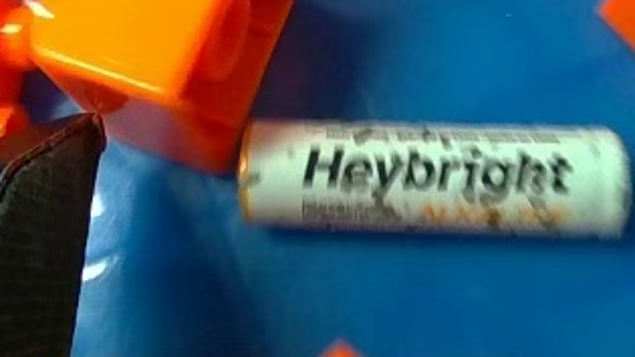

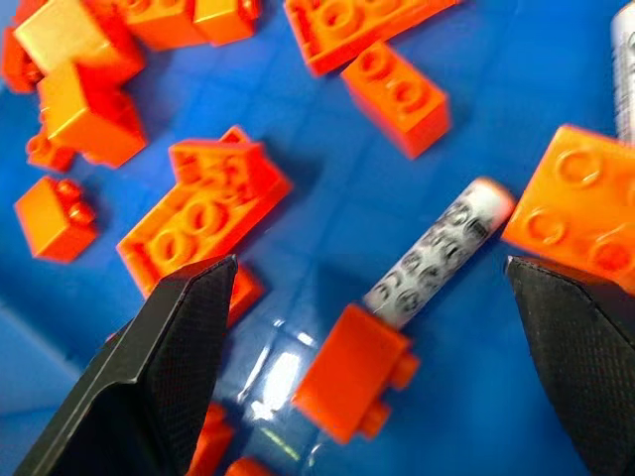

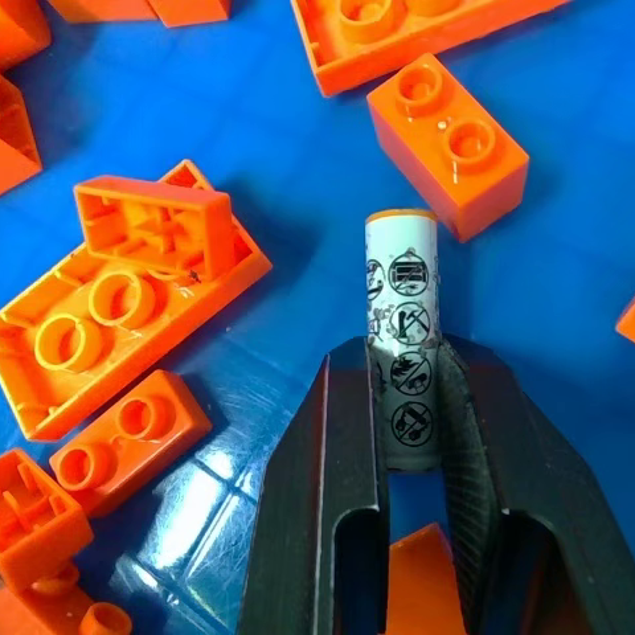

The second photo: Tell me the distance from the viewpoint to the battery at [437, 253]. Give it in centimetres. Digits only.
10.7
